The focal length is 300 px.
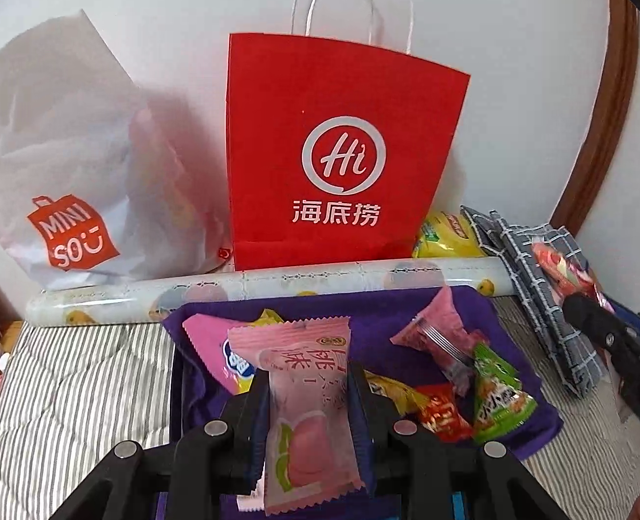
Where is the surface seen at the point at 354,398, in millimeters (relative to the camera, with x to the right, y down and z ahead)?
(12, 45, 92)

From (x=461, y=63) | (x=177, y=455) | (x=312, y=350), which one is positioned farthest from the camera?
(x=461, y=63)

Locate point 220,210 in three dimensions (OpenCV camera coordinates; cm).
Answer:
(-13.3, -6.9, 38.9)

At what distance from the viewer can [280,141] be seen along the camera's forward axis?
265mm

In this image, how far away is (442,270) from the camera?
13.67 inches

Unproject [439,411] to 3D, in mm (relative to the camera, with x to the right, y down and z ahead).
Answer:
(99, 120, 210)

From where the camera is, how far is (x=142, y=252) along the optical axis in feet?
0.86

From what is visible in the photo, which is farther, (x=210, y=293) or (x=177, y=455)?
(x=210, y=293)

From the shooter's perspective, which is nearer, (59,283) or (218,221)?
(59,283)

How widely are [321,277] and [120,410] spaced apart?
9.22 inches

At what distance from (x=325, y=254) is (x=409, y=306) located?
0.372ft

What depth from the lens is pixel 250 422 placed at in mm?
73

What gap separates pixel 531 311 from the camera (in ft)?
1.11

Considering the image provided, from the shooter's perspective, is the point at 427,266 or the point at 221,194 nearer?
the point at 427,266

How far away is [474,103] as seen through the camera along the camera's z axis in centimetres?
36.8

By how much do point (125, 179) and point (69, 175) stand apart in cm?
5.3

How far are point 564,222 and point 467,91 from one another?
0.41 metres

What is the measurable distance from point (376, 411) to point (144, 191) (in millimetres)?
258

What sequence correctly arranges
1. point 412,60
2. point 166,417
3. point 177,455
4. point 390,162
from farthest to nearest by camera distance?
1. point 390,162
2. point 412,60
3. point 166,417
4. point 177,455

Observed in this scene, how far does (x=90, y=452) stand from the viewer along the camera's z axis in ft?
0.52

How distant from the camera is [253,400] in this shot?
0.08 m

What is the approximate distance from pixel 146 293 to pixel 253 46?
0.809 feet

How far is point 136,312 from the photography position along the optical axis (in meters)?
0.26
